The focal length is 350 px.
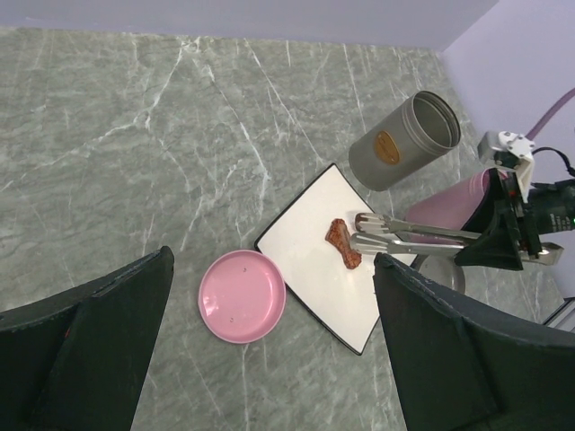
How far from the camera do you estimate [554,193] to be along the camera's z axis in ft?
1.307

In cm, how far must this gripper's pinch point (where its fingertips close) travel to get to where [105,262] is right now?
32.2

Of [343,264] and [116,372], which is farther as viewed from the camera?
[343,264]

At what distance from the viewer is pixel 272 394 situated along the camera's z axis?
0.435 meters

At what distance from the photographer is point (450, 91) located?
89.2 centimetres

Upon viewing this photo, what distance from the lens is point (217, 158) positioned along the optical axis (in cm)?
51.3

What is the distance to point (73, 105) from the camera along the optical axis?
44.2 centimetres

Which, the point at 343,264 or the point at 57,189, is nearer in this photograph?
the point at 57,189

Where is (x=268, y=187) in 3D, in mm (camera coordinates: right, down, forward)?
(-28, -46, 536)

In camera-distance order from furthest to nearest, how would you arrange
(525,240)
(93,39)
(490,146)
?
(93,39) > (525,240) > (490,146)

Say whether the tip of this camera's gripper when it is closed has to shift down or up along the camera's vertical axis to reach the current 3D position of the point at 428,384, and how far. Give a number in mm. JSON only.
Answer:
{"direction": "down", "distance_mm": 27}

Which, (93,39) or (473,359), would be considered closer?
(473,359)

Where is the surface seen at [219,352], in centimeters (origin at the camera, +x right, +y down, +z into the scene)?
(-8.0, 16.3, 42.3)

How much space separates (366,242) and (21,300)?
1.442 ft

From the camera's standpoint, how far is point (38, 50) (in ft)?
1.460

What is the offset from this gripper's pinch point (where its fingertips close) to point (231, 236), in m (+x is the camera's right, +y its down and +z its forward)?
(-0.069, 0.008, 0.332)

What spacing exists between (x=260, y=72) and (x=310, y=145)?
156 mm

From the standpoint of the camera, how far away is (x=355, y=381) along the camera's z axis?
0.493m

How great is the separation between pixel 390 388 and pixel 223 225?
1.118 feet

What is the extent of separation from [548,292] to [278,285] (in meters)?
0.693

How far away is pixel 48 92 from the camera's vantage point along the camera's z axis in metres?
0.433

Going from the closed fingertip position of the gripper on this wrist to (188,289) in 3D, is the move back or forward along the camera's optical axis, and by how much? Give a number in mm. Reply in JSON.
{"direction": "forward", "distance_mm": 282}

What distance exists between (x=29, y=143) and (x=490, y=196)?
569 millimetres

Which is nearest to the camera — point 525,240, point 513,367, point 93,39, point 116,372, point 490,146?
point 513,367

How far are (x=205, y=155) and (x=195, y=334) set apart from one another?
0.244 meters

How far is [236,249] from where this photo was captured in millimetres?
478

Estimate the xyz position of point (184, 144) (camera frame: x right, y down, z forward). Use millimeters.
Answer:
(-144, -104, 496)
